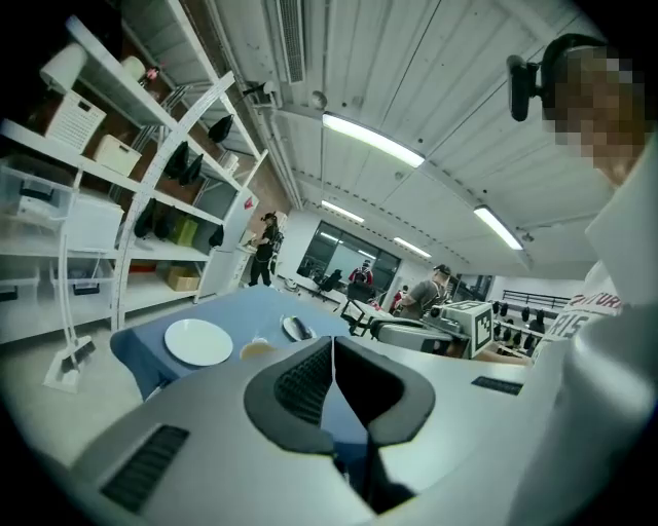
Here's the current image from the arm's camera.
Could you tell me how far apart the surface at <278, 136> and the white plate at <197, 341> really are? [feet]
It may not be in the frame, in which case answer "N/A".
8.6
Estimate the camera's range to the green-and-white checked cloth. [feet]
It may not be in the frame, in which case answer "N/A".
N/A
If I'm looking through this camera, how far away is the surface at <384, 297>? [feet]
17.0
